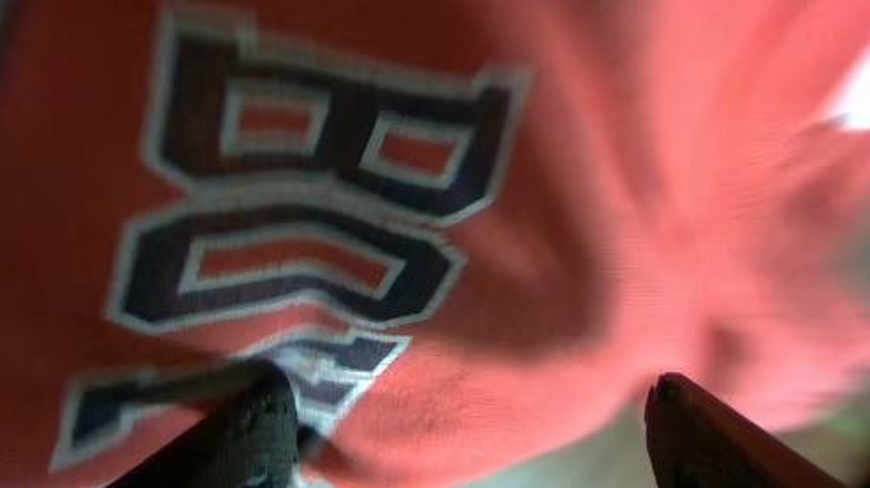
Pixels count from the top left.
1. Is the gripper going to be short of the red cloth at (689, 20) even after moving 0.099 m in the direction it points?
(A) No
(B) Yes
(A) No
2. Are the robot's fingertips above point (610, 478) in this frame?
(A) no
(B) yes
(B) yes
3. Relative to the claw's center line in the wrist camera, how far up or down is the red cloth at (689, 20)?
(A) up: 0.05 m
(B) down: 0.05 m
(A) up: 0.05 m
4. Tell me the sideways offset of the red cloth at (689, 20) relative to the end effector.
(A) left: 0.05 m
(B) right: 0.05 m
(B) right: 0.05 m
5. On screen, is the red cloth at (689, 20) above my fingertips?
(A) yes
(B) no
(A) yes
